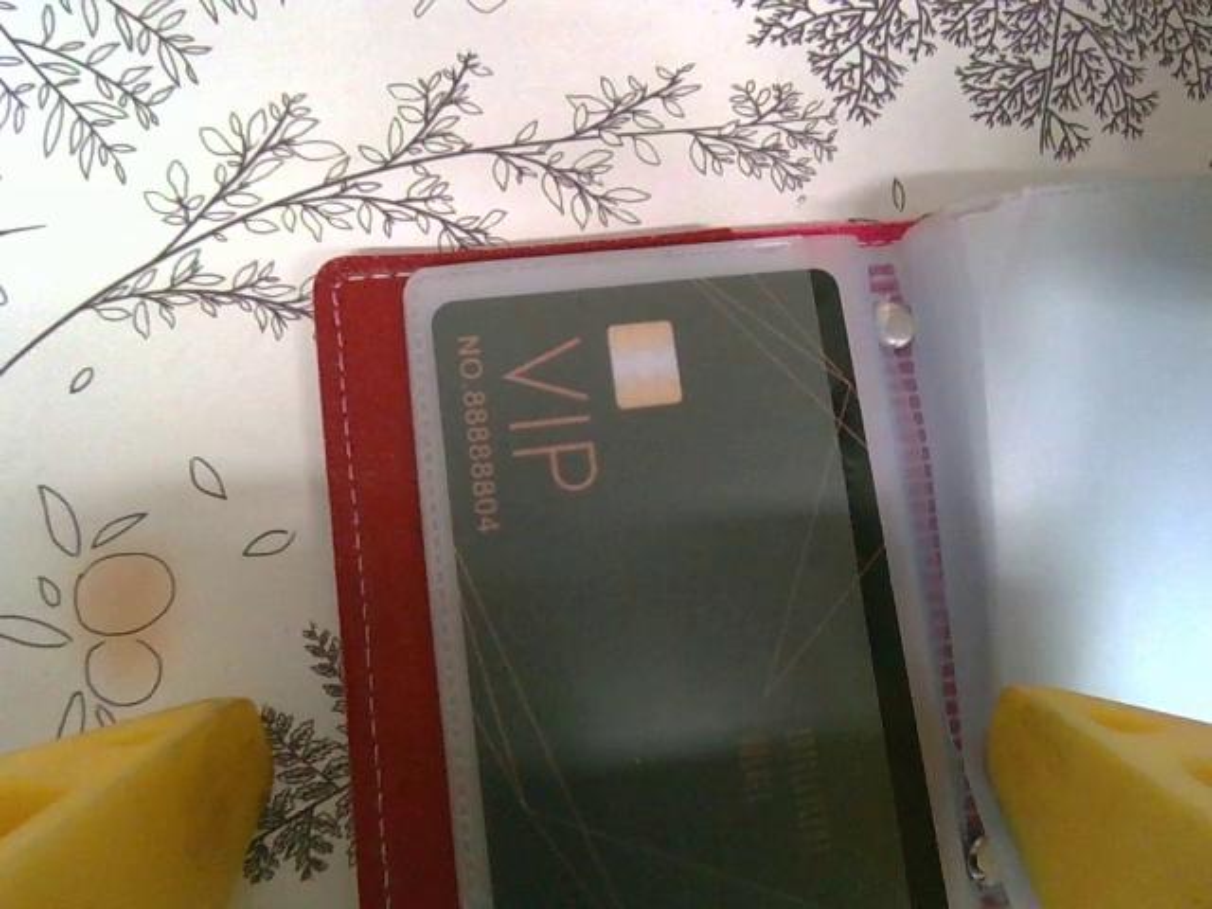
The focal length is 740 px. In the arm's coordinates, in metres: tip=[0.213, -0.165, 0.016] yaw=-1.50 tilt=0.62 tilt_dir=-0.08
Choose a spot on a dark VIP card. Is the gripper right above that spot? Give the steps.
Dark VIP card: pixel (644, 625)
Where the gripper would land: (626, 725)
Gap right in the image ~ 0.002 m
Gap up in the image ~ 0.013 m
Image right, in the arm's axes = (cos(yaw), sin(yaw)) = (cos(-1.50), sin(-1.50)) = (0.071, -0.997)
Image up, in the arm's axes = (-sin(yaw), cos(yaw)) = (0.997, 0.071)
Move = gap right * image right + gap up * image up = 0.002 * (0.071, -0.997) + 0.013 * (0.997, 0.071) = (0.013, -0.001) m
Target = tip + move = (0.213, -0.165) + (0.013, -0.001) = (0.226, -0.166) m
Length of the move = sqrt(0.013**2 + (-0.001)**2) = 0.013 m
Lined up (within 0.02 m)? 0.013 < 0.02, so yes
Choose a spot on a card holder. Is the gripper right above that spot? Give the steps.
Card holder: pixel (364, 567)
Where the gripper would land: (626, 725)
Gap right in the image ~ -0.034 m
Gap up in the image ~ 0.020 m
Image right, in the arm's axes = (cos(yaw), sin(yaw)) = (cos(-1.50), sin(-1.50)) = (0.071, -0.997)
Image up, in the arm's axes = (-sin(yaw), cos(yaw)) = (0.997, 0.071)
Move = gap right * image right + gap up * image up = -0.034 * (0.071, -0.997) + 0.020 * (0.997, 0.071) = (0.018, 0.035) m
Target = tip + move = (0.213, -0.165) + (0.018, 0.035) = (0.231, -0.130) m
Length of the move = sqrt(0.018**2 + 0.035**2) = 0.039 m
Lined up (within 0.02 m)? 0.039 >= 0.02, so no
